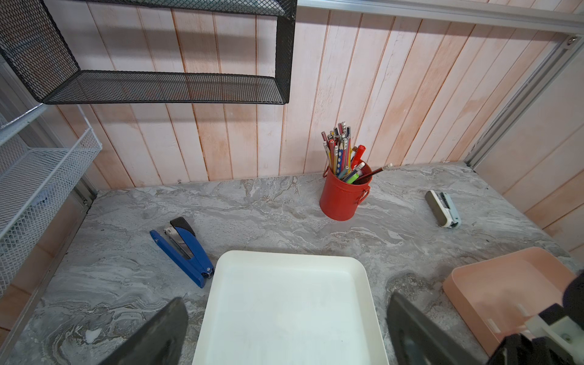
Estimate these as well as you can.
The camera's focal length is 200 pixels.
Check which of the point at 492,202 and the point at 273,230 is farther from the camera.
The point at 492,202.

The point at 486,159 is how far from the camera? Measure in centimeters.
The depth is 68 cm.

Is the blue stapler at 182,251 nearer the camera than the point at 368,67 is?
Yes

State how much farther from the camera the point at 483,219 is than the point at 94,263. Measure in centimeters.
Something like 15 cm.

